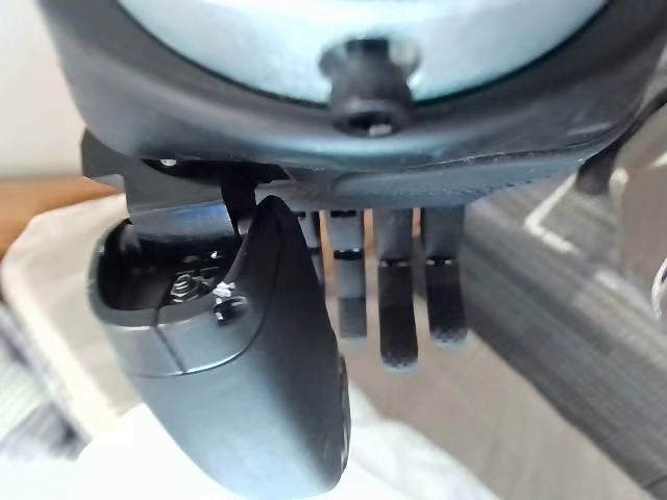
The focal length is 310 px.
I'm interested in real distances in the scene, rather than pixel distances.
how far apart the spot at pixel (316, 54) and the spot at pixel (307, 295)
No need to be exact.
About 5 cm.
Does the spot at pixel (509, 170) fall at a range of less than 10 cm from the camera?
Yes.
How much distance separates the camera from the spot at pixel (559, 454)? No need to be exact.
About 40 cm.
Tell me how far into the scene the spot at pixel (307, 295) sits, measured from the camera. No need to be exact.
About 7 cm.
Depth reading at the spot at pixel (316, 54)? No need to be exact.
About 4 cm.
What's the range from the camera to the spot at pixel (597, 220)? No need to be exact.
About 55 cm.
What's the camera's distance to the spot at pixel (275, 54)? No need to be exact.
About 4 cm.
